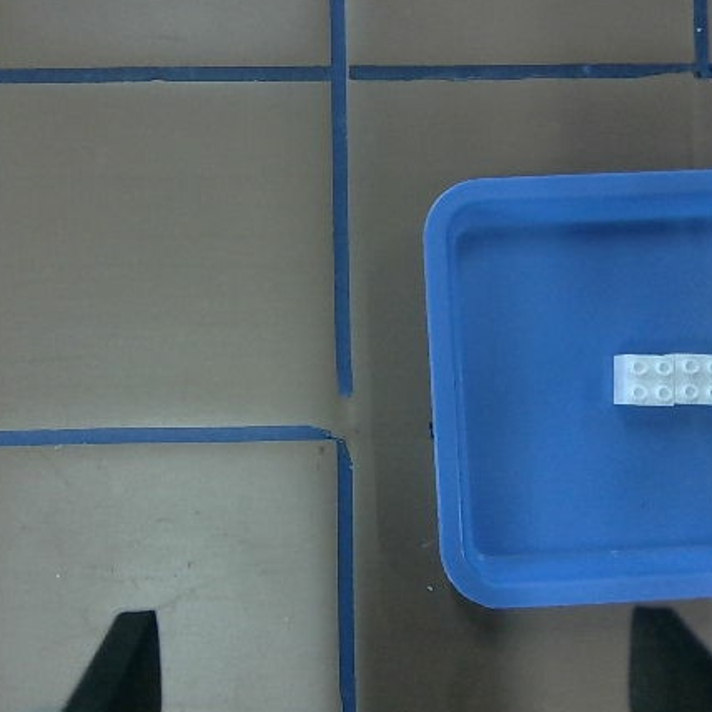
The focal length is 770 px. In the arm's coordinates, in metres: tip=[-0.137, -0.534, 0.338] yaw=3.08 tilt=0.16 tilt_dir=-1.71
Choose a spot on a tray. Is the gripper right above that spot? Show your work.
Tray: at (579, 499)
Going straight down, the gripper lands at: (352, 457)
Offset right in the picture ≈ 0.148 m
Offset up in the picture ≈ -0.029 m
Picture right, in the arm's axes = (cos(yaw), sin(yaw)) = (cos(3.08), sin(3.08)) = (-0.998, 0.062)
Picture up, in the arm's axes = (-sin(yaw), cos(yaw)) = (-0.062, -0.998)
Move = offset right × picture right + offset up × picture up = 0.148 × (-0.998, 0.062) + (-0.029) × (-0.062, -0.998) = (-0.146, 0.038) m
New position = tip + move = (-0.137, -0.534) + (-0.146, 0.038) = (-0.283, -0.496) m
Distance to move = √((-0.146)² + 0.038²) = 0.151 m
Lined up (within 0.02 m)? 0.151 ≥ 0.02, so no
